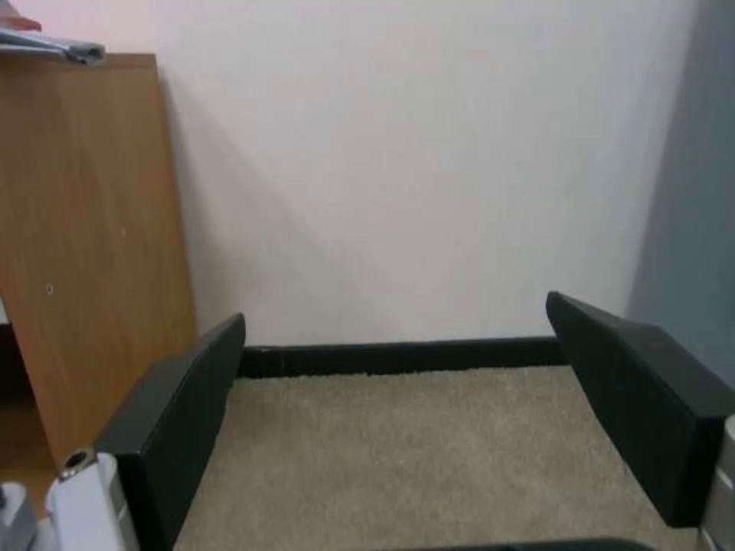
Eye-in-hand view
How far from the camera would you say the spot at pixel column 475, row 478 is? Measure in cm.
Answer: approximately 57.1 cm
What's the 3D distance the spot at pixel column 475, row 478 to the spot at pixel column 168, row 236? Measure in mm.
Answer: approximately 557 mm
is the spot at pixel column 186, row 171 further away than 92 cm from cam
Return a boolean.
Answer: false
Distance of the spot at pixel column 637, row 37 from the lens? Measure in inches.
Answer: approximately 23.1 in
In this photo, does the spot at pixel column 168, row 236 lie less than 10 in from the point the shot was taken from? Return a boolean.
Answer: false
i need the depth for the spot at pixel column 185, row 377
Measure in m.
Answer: approximately 0.091 m
